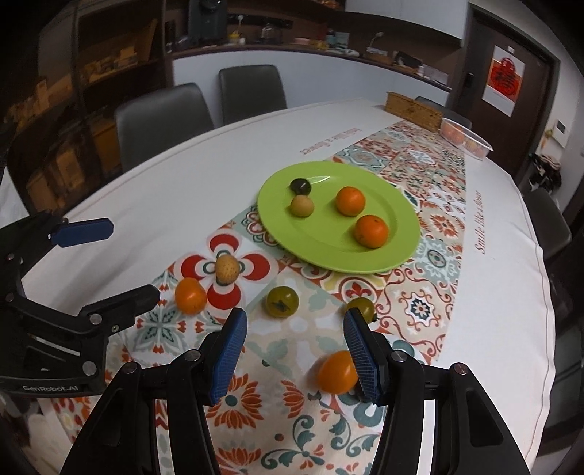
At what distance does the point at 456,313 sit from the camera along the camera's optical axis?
0.211 metres

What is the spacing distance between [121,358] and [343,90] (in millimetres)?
2139

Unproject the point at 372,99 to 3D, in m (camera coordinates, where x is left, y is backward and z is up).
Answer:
(-0.660, -1.541, 1.311)

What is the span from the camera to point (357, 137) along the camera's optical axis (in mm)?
511

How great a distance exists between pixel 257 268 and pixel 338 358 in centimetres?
12.4

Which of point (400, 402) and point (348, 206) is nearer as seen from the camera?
point (400, 402)

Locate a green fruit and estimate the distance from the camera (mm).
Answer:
(281, 301), 186 mm

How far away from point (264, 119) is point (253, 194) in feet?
1.208

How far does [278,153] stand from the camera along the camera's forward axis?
0.404m

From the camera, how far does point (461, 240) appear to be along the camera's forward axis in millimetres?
294

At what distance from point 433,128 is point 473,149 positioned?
195 millimetres

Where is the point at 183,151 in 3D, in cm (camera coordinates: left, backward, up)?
(24.2, -40.6, 21.6)

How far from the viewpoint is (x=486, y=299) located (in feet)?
0.737

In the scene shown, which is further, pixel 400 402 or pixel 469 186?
pixel 469 186

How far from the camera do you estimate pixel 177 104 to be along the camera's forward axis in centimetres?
62.9

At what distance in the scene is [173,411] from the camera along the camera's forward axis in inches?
1.87

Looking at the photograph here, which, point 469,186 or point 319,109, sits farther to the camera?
point 319,109

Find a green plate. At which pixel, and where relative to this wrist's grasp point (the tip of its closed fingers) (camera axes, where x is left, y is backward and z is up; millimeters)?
(317,251), offset (-22, -103, 36)

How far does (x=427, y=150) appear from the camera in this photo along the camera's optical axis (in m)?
0.542
